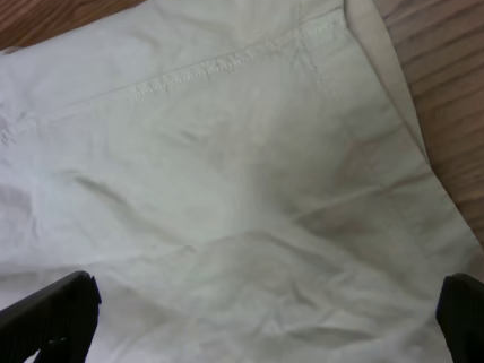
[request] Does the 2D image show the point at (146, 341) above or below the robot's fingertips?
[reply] Below.
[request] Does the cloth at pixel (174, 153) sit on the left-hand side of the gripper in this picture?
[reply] Yes.
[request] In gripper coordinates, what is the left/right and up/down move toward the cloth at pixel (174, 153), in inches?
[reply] 2.4 in left; 1.0 in down.
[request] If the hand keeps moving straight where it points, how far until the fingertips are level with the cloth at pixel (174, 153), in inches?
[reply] Approx. 5.7 in.
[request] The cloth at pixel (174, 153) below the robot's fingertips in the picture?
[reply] No.
